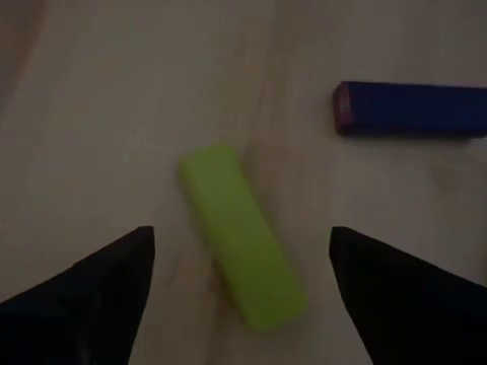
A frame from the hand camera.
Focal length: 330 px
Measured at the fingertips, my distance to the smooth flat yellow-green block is 2.2 centimetres.
